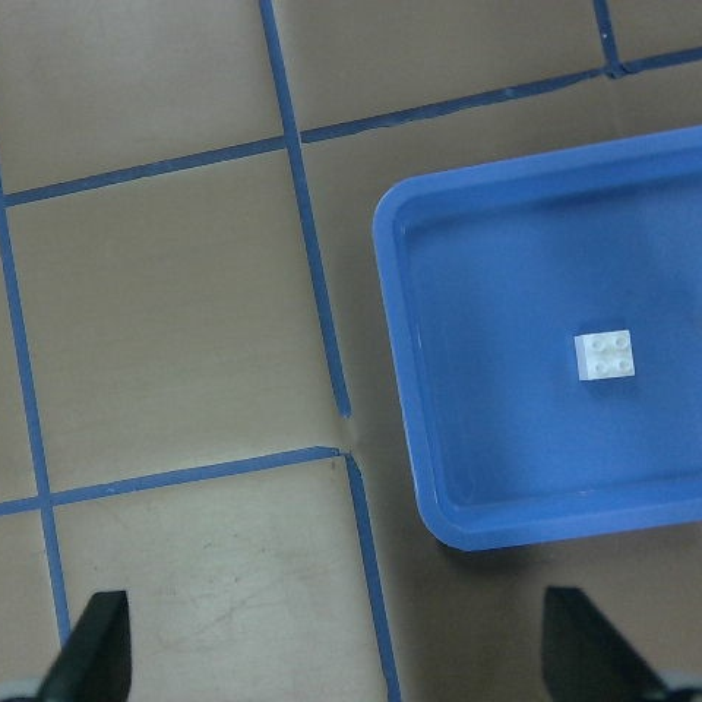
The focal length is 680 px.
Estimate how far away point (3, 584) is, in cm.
52.7
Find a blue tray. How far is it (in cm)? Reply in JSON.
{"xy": [515, 256], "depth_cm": 50.6}
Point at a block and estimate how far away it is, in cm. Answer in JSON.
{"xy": [603, 354], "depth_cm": 47.9}
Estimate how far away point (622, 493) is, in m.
0.484
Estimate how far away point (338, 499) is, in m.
0.508
